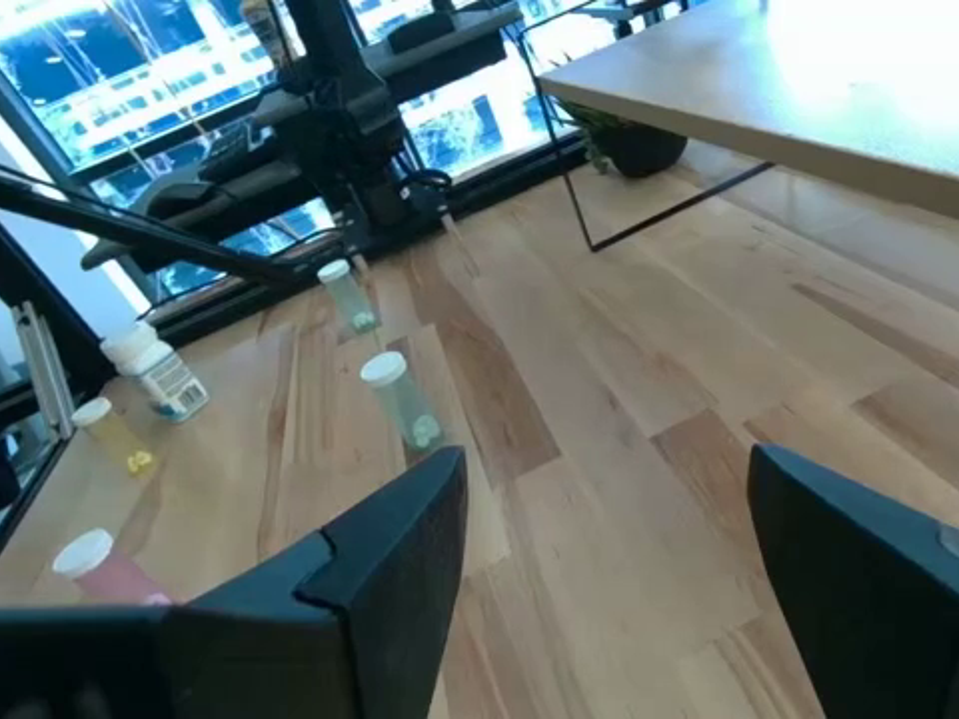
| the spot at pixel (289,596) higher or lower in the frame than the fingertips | lower |
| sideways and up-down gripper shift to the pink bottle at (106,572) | left 9 inches / down 6 inches |
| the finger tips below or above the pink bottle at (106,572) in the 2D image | above |
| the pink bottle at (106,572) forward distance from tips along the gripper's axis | 7 inches |
